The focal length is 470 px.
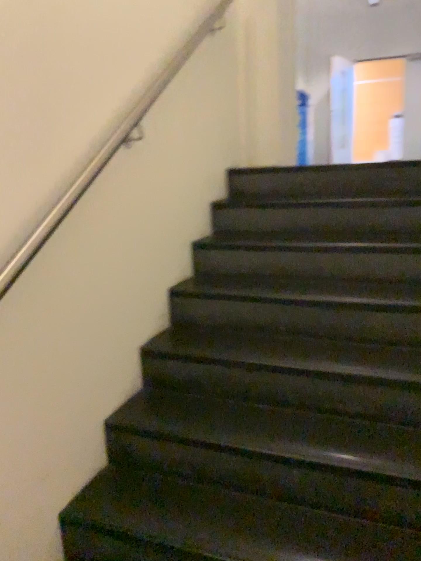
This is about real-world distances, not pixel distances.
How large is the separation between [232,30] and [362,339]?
2005 mm

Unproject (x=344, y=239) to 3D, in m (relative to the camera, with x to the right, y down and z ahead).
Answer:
(0.63, -0.17, 2.22)

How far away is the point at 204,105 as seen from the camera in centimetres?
254

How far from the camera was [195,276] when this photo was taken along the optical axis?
2.29 m

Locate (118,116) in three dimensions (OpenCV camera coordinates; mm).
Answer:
(-332, -577, 1730)

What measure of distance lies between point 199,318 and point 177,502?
76 centimetres

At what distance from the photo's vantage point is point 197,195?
2.49 m

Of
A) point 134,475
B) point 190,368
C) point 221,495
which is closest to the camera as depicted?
point 221,495

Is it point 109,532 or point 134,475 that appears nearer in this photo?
point 109,532

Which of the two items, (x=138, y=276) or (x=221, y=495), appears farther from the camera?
(x=138, y=276)

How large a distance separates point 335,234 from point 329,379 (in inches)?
34.2

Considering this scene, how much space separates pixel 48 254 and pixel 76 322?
262 millimetres

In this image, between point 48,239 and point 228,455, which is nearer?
point 48,239

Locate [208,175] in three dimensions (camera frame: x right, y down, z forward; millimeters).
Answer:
(-7, -547, 2621)

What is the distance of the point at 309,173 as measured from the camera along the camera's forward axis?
8.41 feet

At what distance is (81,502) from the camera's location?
1517 millimetres

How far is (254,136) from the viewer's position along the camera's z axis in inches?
112

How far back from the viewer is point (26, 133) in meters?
1.28

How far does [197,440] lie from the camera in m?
1.55

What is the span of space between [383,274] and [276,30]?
1773 mm

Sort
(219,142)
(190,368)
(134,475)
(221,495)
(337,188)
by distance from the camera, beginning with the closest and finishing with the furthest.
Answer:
(221,495) → (134,475) → (190,368) → (337,188) → (219,142)

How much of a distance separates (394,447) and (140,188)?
1.29 metres

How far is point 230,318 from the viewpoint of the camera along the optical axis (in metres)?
1.98
